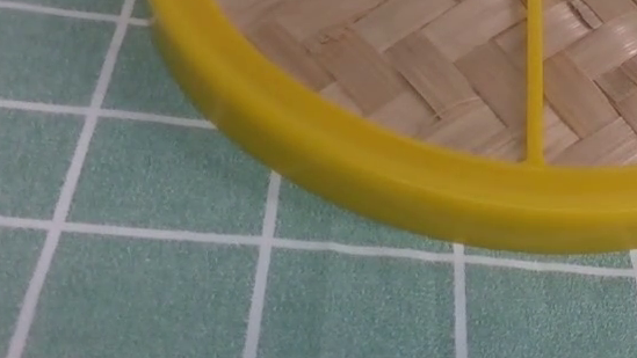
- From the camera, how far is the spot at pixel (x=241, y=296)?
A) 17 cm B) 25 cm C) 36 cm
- B
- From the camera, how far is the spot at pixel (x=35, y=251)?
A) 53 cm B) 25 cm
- B
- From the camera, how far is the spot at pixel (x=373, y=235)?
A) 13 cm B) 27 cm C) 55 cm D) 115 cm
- B
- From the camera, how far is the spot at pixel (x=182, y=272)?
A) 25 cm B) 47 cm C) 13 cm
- A
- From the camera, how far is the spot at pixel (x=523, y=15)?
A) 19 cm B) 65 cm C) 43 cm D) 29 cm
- D
